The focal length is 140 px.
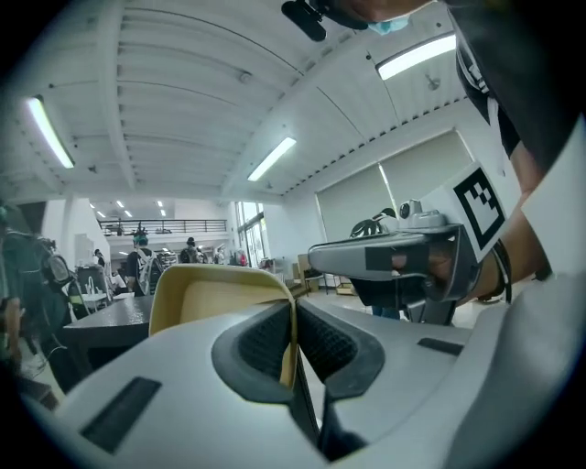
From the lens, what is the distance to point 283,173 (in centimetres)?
339.3

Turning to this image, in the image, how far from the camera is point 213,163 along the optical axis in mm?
2378

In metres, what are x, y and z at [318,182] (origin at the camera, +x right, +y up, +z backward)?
(0.715, 1.418, -3.776)

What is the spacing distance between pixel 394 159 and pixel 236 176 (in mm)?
3592

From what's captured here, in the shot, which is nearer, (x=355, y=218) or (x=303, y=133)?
(x=303, y=133)

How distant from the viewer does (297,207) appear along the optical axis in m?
4.42

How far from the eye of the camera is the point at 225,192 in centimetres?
323.5

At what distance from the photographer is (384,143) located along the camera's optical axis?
242.9cm

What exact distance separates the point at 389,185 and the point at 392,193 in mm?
203

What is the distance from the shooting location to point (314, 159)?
3048mm

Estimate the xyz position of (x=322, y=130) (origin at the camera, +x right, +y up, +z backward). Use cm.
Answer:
(54.1, 186.3, -216.0)

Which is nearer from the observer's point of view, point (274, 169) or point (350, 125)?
point (350, 125)

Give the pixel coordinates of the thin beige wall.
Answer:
[207,298]

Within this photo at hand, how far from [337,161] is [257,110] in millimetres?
2393

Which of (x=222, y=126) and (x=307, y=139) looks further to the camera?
(x=307, y=139)

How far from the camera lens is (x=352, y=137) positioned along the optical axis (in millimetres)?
2422

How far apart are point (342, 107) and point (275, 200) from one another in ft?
10.84

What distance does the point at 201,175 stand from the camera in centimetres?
260.9
